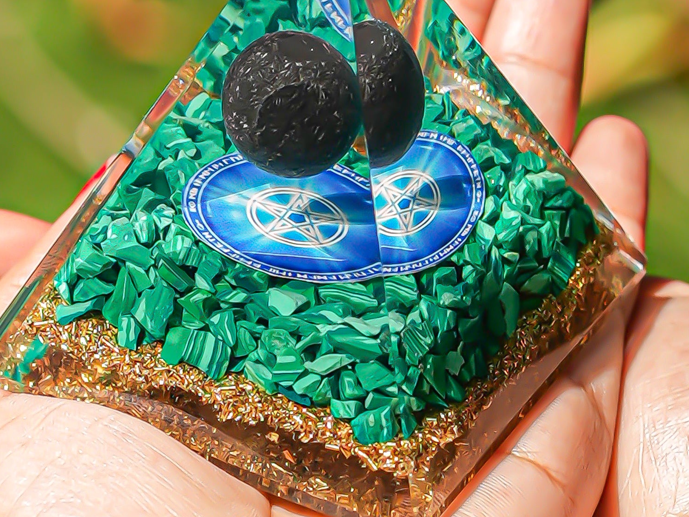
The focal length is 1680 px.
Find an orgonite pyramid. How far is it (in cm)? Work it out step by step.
Pixel: (325, 243)
Endpoints: (197, 449), (458, 20)
Size in pixels = √((458 - 197)² + (449 - 20)²) = 502 px
Actual size ≈ 6.2 cm
Depth = focal length · actual size / size in pixels = 1680 · 6.2 / 502 = 20.7 cm
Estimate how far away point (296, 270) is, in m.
0.206
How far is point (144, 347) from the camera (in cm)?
21.0
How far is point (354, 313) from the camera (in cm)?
20.6
